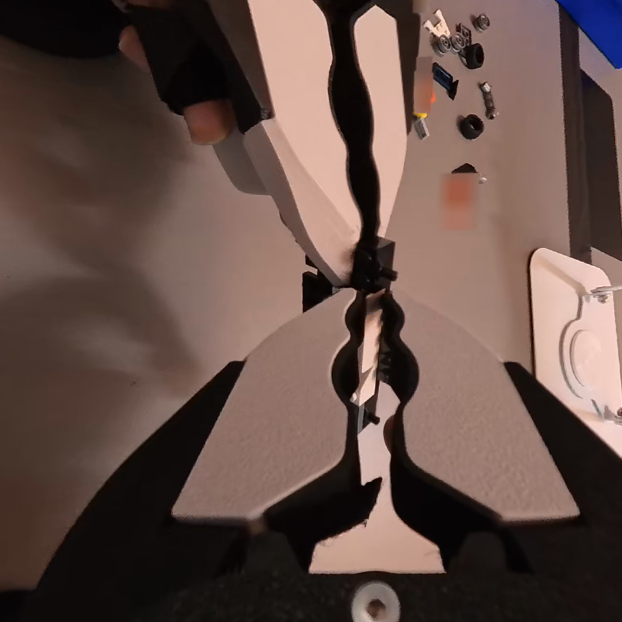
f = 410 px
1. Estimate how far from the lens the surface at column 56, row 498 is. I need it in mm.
200 mm.
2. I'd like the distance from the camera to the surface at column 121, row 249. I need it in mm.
228 mm.
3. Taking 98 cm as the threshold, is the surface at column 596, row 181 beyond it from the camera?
Nope.
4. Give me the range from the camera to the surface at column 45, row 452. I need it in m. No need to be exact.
0.20 m.
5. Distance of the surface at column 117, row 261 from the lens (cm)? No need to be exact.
23 cm.
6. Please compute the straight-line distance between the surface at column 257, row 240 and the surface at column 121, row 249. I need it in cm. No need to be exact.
7 cm.
